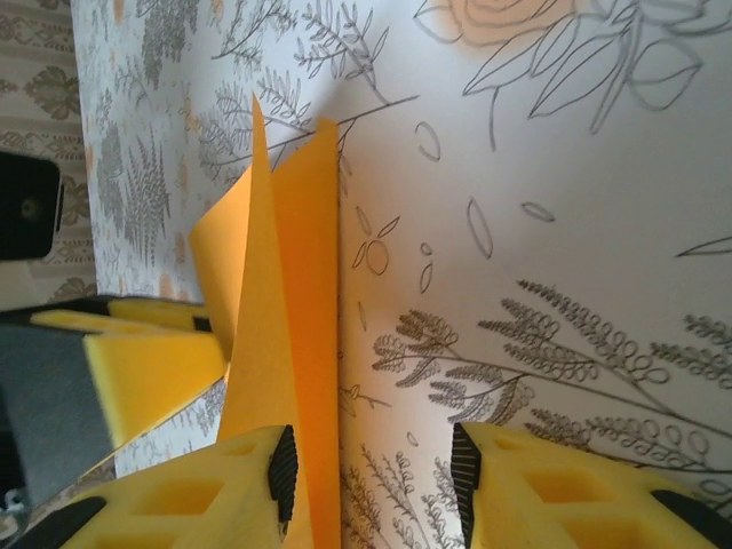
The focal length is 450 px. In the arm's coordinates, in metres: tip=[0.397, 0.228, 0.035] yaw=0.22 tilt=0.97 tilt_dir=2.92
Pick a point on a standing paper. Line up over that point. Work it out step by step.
Standing paper: at (303, 286)
Going straight down, the gripper lands at: (446, 418)
Error right in the image ~ -0.044 m
Error up in the image ~ 0.029 m
Image right, in the arm's axes = (cos(yaw), sin(yaw)) = (cos(0.22), sin(0.22)) = (0.976, 0.218)
Image up, in the arm's axes = (-sin(yaw), cos(yaw)) = (-0.218, 0.976)
Move = error right * image right + error up * image up = -0.044 * (0.976, 0.218) + 0.029 * (-0.218, 0.976) = (-0.049, 0.019) m
New position = tip + move = (0.397, 0.228) + (-0.049, 0.019) = (0.348, 0.247) m
Length of the move = sqrt((-0.049)**2 + 0.019**2) = 0.053 m
Lined up before the move (within 0.02 m)? 0.053 >= 0.02, so no
